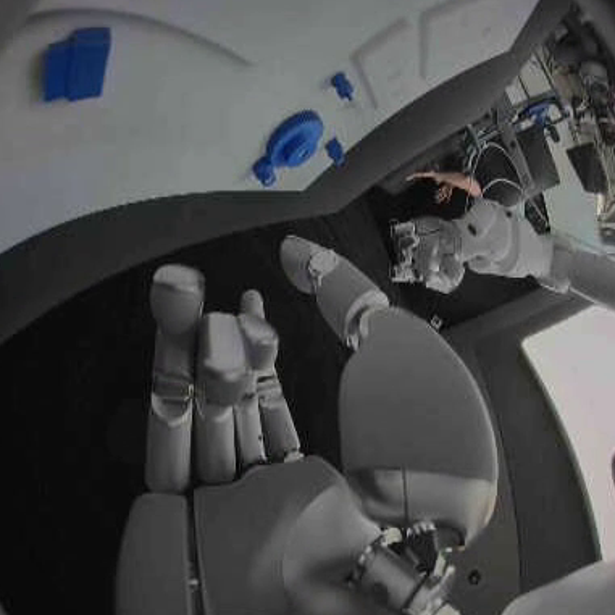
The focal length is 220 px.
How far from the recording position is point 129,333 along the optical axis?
418mm

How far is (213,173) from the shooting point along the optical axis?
0.18 meters

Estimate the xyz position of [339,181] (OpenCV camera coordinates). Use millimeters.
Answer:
(73, -232, 469)

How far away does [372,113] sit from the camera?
23.4 centimetres

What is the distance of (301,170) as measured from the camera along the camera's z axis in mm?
291

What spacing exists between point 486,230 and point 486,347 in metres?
2.41

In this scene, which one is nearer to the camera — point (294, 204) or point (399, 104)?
point (399, 104)

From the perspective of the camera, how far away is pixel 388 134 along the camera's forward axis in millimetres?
340

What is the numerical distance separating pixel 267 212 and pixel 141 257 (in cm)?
22.9

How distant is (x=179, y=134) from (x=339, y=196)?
53.8cm

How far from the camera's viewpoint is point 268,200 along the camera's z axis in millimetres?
339

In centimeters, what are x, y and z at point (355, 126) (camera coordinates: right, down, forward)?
(6.3, -19.2, 25.0)

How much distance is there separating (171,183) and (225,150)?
4.9 centimetres

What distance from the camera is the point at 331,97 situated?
0.569 feet

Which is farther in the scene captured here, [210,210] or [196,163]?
[210,210]

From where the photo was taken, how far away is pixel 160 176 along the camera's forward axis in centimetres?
13.4

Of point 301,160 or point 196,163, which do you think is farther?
point 301,160

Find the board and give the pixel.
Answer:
[213,46]
